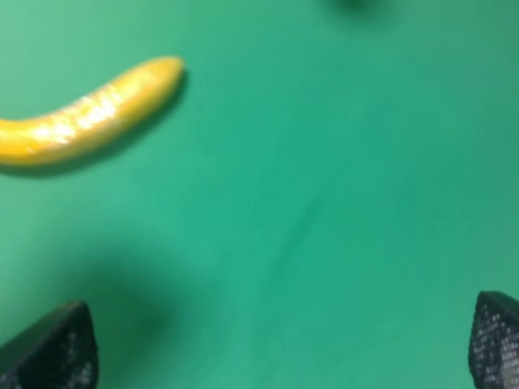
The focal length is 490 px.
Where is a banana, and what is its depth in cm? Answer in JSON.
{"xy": [60, 135], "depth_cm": 34.2}
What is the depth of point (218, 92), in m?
0.416
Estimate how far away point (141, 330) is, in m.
0.383
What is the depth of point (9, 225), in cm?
39.4
